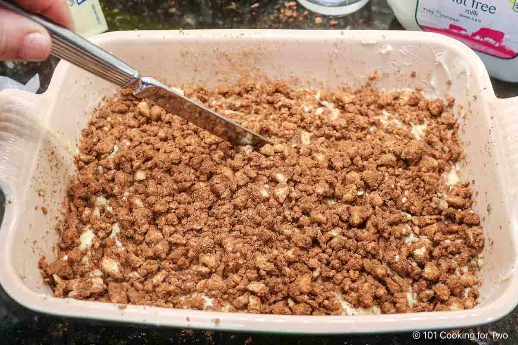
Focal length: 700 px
The depth of the stainless steel knife blade is 45 cm.
